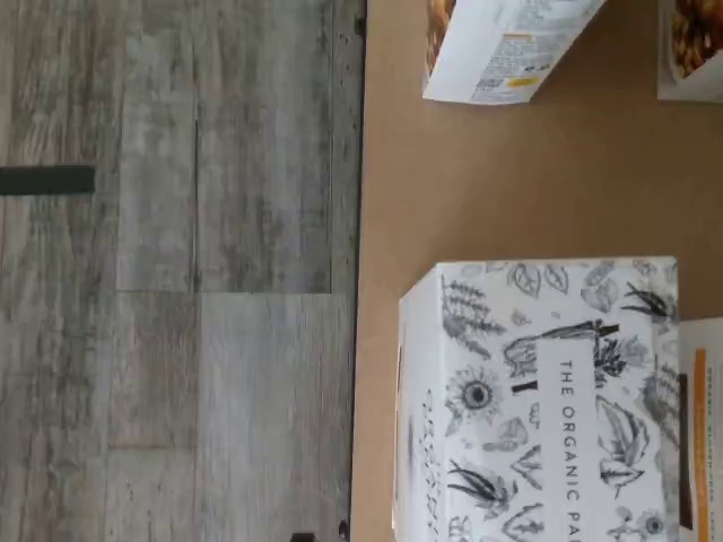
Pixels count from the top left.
The camera is separated from the point at (150, 71) by 0.441 m.
The depth of the point at (505, 351) is 0.177 m.
From where the picture was taken, the point at (70, 355) is about 0.424 m away.
In the comparison between the point at (455, 298) and the point at (118, 241), the closer to the camera is the point at (455, 298).
In this image, the depth of the point at (46, 294) is roughly 0.427 m.
